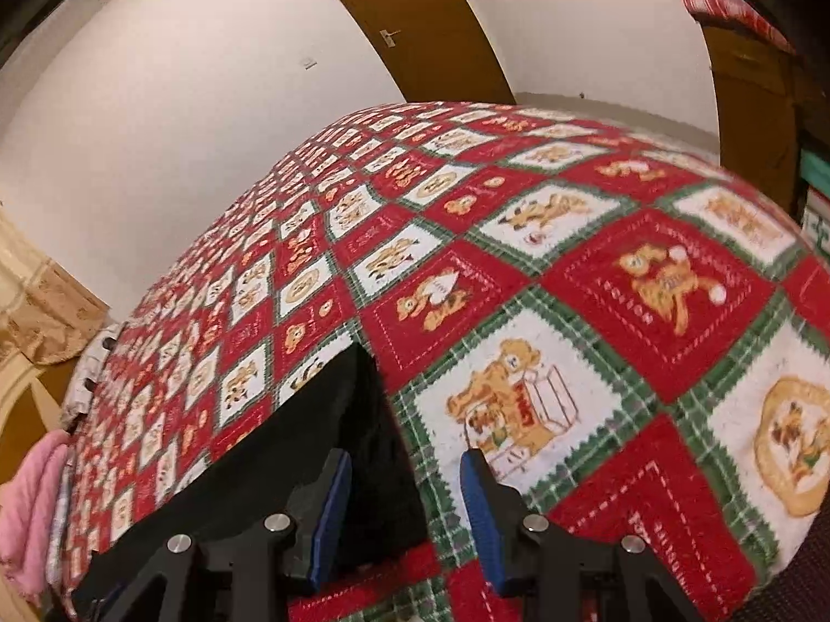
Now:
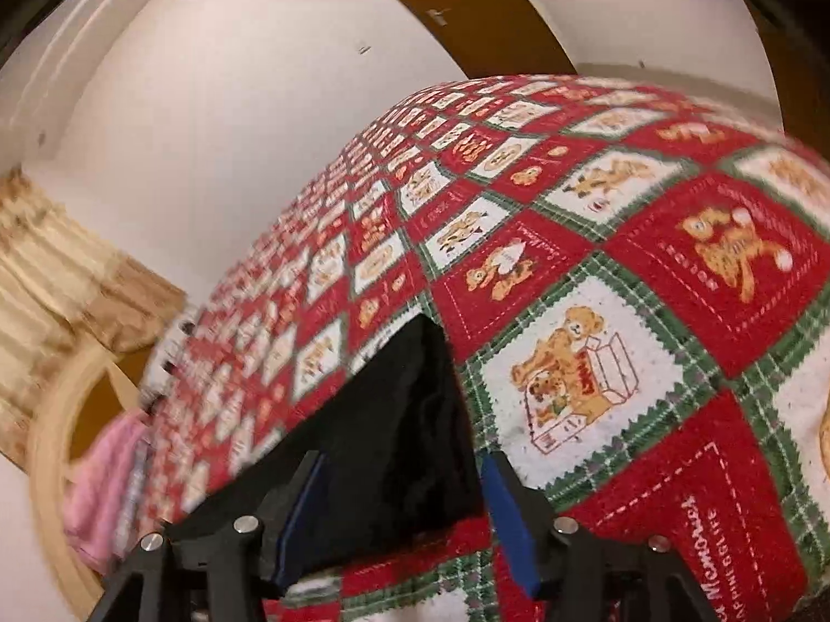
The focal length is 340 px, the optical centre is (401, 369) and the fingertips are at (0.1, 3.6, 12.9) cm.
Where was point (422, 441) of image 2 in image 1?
[364, 470]
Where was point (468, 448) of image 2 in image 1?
[409, 479]
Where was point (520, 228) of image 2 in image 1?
[453, 258]
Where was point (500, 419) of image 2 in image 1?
[439, 451]
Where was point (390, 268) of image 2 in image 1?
[317, 293]
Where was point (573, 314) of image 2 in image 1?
[509, 347]
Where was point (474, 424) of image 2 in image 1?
[412, 456]
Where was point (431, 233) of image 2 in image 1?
[360, 258]
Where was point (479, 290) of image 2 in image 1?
[410, 319]
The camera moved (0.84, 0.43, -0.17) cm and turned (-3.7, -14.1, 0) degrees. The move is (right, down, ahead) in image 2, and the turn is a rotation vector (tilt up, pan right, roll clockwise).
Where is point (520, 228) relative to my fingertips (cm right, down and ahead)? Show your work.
Same point in image 1: (453, 258)
Lens distortion: too large to triangulate
Depth by eye ≈ 19.5 cm
Right of the camera ≈ 7.6 cm
Down from the camera ≈ -9.0 cm
From the fingertips = (right, down, depth) - fingertips = (7.6, -9.0, 19.5) - (0.1, 3.6, 12.9) = (7.5, -12.6, 6.6) cm
Between the fingers? no
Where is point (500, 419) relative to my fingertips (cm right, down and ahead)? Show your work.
Same point in image 1: (439, 451)
Lens distortion: too large to triangulate
Depth by eye ≈ 12.9 cm
Right of the camera ≈ 3.9 cm
Down from the camera ≈ 2.0 cm
From the fingertips = (right, down, depth) - fingertips = (3.9, 2.0, 12.9) - (0.1, 3.6, 12.9) = (3.8, -1.6, 0.0) cm
Between the fingers? maybe
